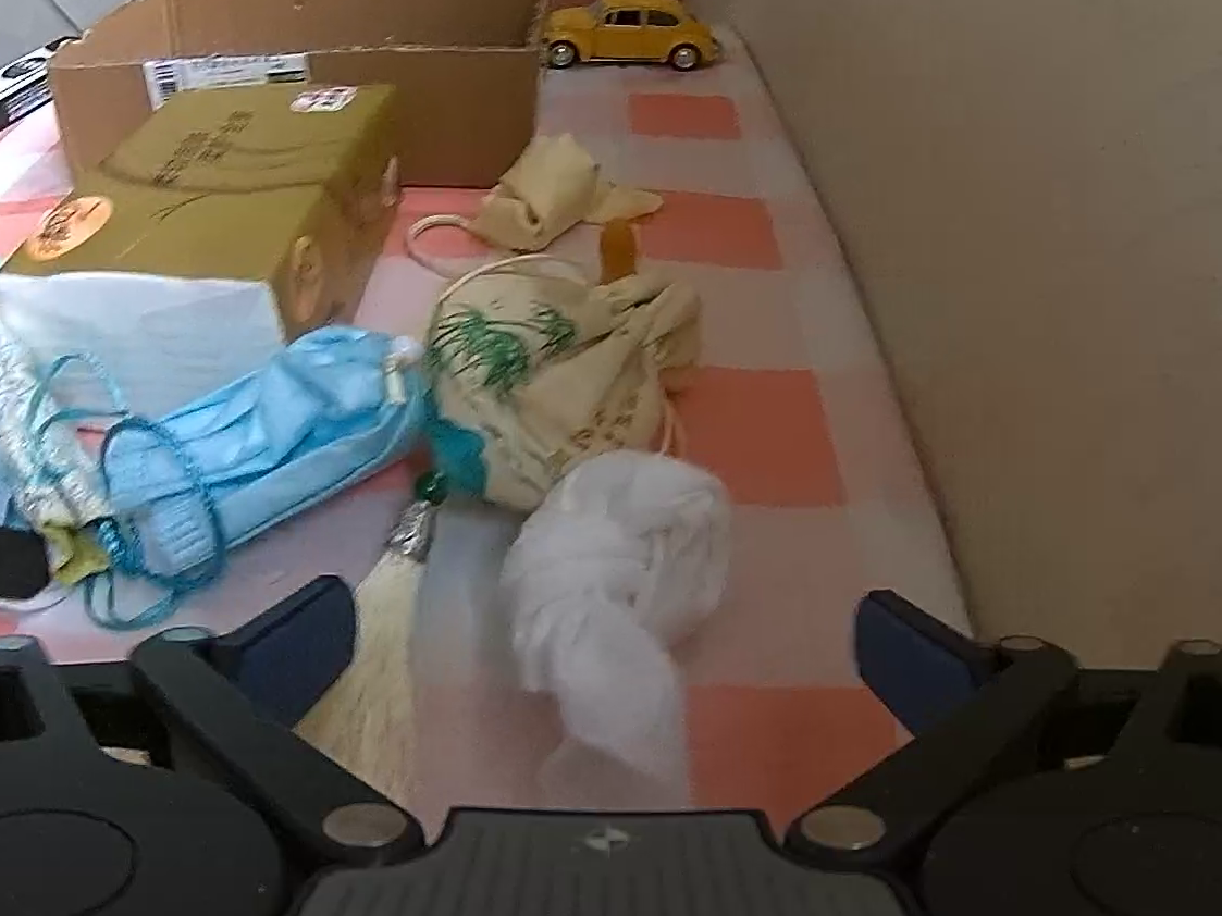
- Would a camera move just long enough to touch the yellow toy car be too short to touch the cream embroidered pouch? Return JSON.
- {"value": "no"}
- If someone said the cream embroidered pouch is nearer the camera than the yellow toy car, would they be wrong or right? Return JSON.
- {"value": "right"}
